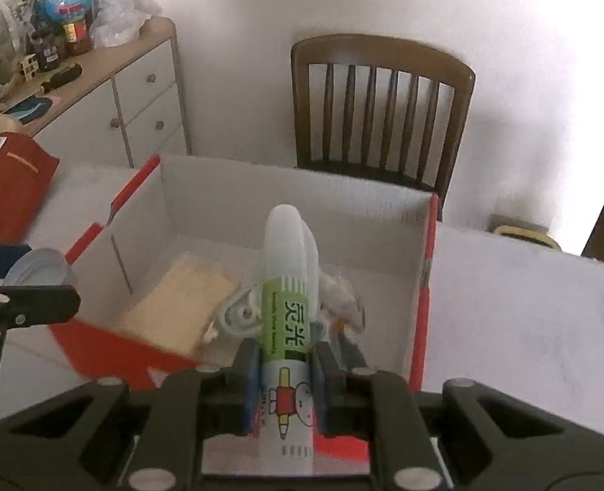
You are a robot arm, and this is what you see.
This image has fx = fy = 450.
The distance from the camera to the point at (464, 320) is 408 millimeters.
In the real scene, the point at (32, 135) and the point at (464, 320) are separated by 724 millimeters, point to point.
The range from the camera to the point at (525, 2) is 842 millimeters.
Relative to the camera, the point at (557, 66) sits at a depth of 916 millimeters.
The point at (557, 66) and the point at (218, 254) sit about 958 millimeters from each other.
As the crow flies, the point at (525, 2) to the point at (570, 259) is 718 millimeters.
